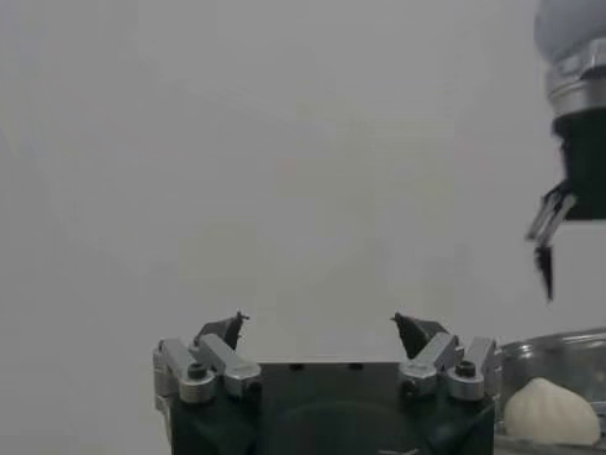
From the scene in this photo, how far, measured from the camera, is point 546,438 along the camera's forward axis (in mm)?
367

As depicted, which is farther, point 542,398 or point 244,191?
point 244,191

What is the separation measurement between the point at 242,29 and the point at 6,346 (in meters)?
0.499

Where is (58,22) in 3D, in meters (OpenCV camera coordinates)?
(-0.306, -0.255, 0.503)

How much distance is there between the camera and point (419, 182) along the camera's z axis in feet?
1.862

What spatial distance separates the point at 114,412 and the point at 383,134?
0.503 meters

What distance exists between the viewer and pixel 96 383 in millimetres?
500

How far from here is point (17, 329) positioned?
490mm

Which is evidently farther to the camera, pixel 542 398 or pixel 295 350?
pixel 295 350

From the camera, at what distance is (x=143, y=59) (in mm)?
517

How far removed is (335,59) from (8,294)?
0.514 meters

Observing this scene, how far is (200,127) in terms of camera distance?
1.728 ft

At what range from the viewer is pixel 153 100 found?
519 millimetres

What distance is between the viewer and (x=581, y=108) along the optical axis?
404 millimetres

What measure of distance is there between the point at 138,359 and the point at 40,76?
14.70 inches

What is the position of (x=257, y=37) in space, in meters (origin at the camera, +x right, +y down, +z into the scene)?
(-0.061, -0.250, 0.539)

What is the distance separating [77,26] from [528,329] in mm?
745

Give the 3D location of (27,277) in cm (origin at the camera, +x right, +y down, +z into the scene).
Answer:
(-34.1, 6.2, 49.4)

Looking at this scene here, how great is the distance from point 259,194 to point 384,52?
0.854 feet

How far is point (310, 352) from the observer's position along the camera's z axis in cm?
54.3
